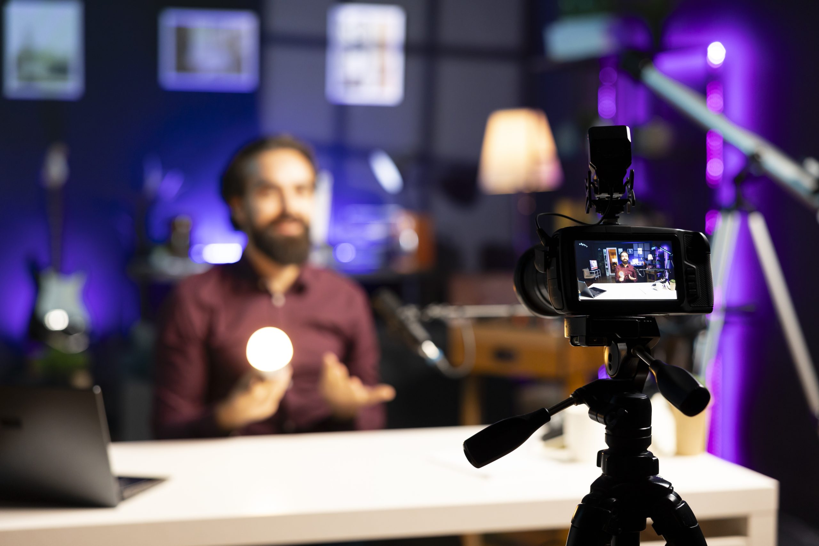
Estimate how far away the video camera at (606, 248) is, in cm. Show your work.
Endpoints: (514, 272), (711, 272)
Physical size ~ 20.6 cm
Size in the image = 711 - 514 = 197 px
Focal length ~ 760 px
Depth = focal length * physical size / size in the image = 760 * 20.6 / 197 = 79.5 cm
